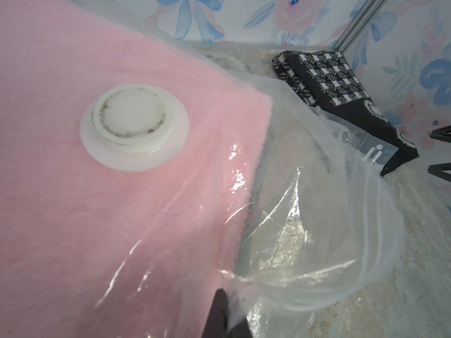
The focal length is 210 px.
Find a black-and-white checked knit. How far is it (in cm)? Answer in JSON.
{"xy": [318, 74], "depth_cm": 46.5}
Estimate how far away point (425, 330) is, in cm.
33.4
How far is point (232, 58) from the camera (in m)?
0.453
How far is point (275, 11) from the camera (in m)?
0.485
